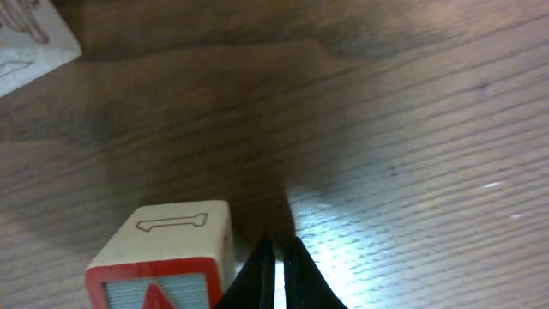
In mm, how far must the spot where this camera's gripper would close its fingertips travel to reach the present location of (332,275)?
25

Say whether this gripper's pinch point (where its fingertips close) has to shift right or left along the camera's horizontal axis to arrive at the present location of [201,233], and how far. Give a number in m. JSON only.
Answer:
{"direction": "left", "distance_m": 0.019}

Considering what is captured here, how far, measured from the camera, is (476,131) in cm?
9.3

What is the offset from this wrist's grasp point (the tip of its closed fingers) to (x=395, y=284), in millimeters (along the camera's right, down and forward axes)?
(47, 16, 11)

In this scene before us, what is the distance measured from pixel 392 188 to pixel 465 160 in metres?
0.027

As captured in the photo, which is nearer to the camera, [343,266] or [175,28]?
[175,28]

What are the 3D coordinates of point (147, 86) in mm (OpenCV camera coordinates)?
(-37, -20, 80)

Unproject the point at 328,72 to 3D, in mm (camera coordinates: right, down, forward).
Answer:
(16, -25, 83)

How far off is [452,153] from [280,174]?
0.059m

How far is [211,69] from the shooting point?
8.0cm

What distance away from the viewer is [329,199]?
0.309 feet

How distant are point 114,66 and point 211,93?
1.08 inches

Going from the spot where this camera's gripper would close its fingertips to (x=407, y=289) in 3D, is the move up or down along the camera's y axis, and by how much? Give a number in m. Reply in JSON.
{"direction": "down", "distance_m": 0.019}

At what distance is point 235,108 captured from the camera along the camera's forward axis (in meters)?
0.084

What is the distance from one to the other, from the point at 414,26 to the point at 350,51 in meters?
0.021

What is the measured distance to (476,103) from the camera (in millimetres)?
90

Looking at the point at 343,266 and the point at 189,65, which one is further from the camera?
the point at 343,266

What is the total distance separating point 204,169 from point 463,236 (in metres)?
0.097

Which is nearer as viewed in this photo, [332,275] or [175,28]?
[175,28]

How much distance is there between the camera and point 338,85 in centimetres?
8.5

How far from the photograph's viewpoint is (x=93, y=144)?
3.24 inches

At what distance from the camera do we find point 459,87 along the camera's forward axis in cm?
8.8

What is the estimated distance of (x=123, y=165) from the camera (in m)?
0.085

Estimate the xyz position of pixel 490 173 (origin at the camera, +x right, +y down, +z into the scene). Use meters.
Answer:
(0.075, 0.007, 0.097)

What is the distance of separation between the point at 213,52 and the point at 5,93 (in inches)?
2.28
